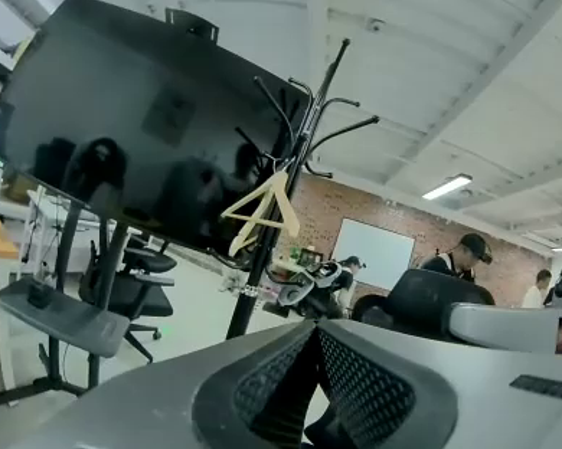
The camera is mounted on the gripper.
The image puts the spot at pixel (247,22) at a depth of 1.7 m.
The image puts the white ceiling at (440,19) at a depth of 0.9 m.
The image puts the big screen at (139,140) at a depth of 0.6 m.
The image puts the spot at pixel (362,206) at a depth of 4.0 m.
The image puts the spot at pixel (394,220) at a depth of 3.9 m.
